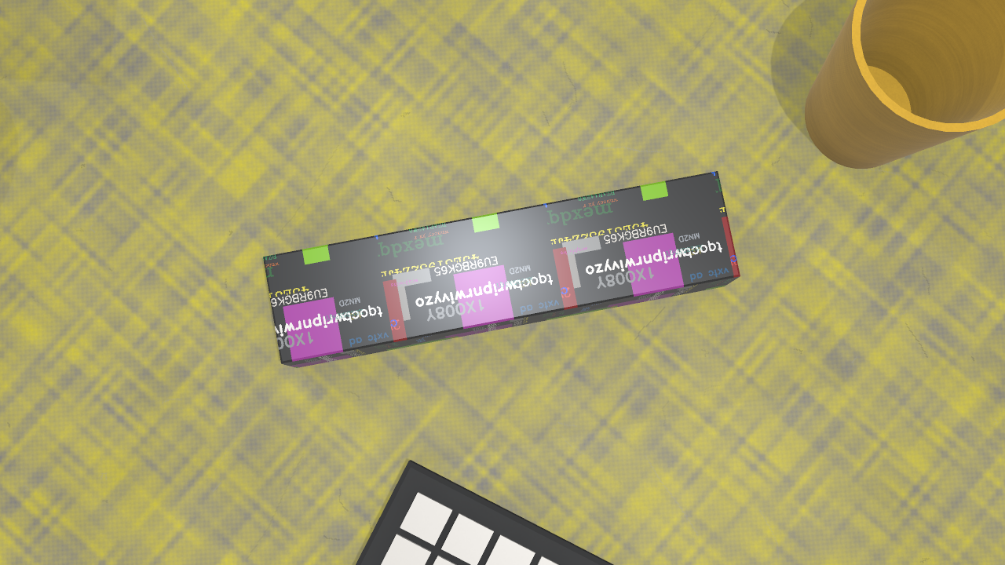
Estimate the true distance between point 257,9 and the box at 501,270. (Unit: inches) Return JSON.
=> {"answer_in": 6.6}
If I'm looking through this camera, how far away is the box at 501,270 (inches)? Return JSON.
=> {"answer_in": 19.6}
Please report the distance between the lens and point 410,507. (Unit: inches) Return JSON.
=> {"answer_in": 20.0}
